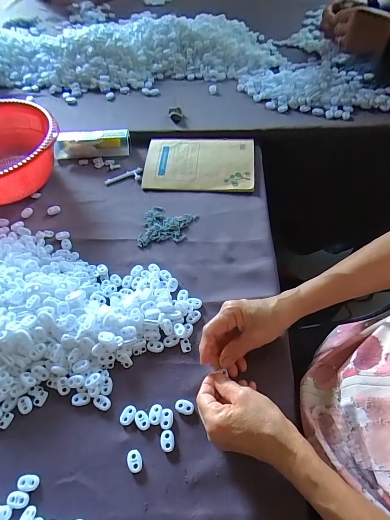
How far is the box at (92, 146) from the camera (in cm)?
60.4
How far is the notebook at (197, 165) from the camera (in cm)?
58.1
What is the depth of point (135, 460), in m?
0.332
